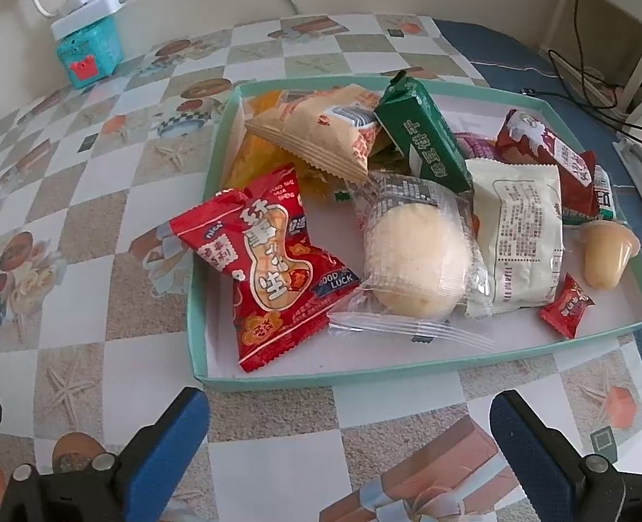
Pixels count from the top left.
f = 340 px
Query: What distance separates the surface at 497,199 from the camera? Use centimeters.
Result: 15.0 centimeters.
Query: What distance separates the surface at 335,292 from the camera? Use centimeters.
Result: 16.9 centimeters.
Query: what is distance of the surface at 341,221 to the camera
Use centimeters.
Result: 20.7 centimeters.
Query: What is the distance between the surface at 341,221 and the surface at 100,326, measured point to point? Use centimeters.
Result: 16.7 centimeters.
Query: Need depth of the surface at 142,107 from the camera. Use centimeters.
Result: 29.9 centimeters.
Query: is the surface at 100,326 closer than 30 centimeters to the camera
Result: Yes.
